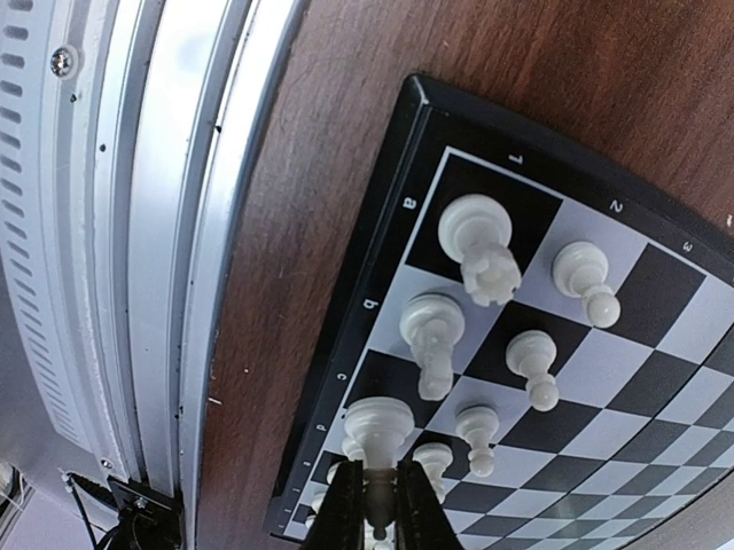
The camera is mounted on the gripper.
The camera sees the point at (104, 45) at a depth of 8.7 cm.
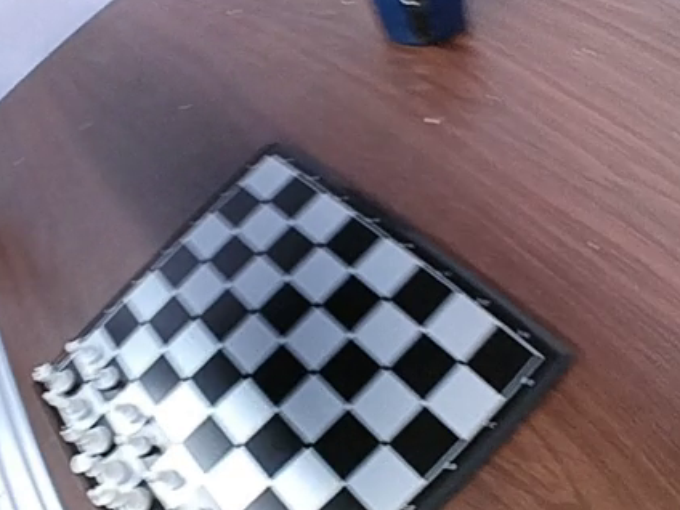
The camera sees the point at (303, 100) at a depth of 47.1 cm.
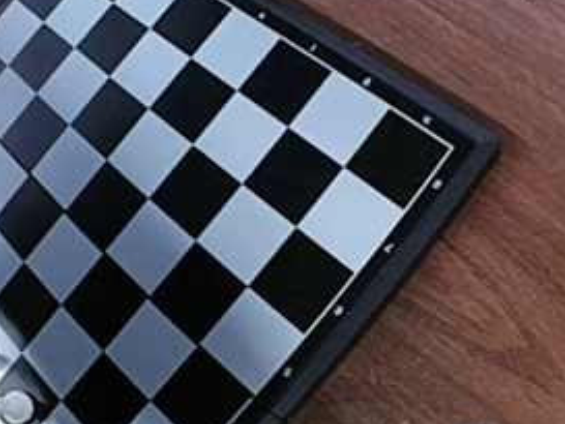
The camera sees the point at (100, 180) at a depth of 32.3 cm.
